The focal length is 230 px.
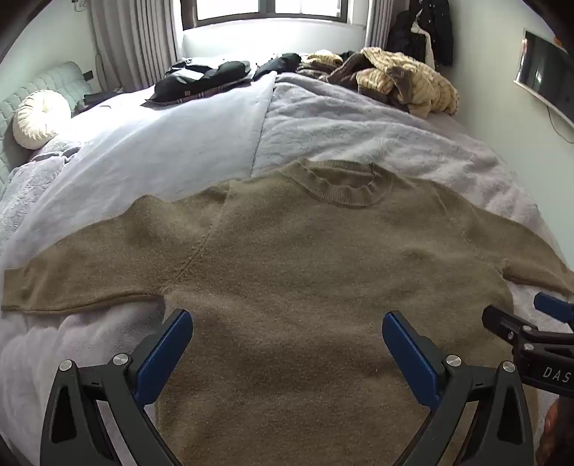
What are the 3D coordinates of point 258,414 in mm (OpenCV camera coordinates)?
(-22, 142, 136)

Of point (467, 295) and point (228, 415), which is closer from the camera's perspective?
point (228, 415)

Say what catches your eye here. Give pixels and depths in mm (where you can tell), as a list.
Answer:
- wall television (549, 75)
- round white cushion (41, 118)
- brown knit sweater (302, 259): 233 mm

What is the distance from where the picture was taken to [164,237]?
0.818ft

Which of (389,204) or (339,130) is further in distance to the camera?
(339,130)

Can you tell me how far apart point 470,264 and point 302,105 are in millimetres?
502

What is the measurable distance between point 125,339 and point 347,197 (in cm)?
31.9

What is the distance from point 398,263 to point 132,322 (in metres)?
0.297

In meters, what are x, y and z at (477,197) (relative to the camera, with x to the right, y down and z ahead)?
(0.323, -0.066, 0.284)

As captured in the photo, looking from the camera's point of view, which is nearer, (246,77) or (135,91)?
(246,77)

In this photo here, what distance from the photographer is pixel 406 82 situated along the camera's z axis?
0.476m

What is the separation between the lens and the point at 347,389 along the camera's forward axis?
0.474 ft

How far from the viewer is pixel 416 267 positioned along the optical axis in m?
0.215

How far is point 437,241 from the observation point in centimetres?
23.4

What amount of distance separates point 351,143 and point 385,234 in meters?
0.199

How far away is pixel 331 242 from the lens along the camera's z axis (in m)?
0.246

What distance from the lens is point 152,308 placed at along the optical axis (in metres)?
0.202

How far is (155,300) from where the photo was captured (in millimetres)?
203
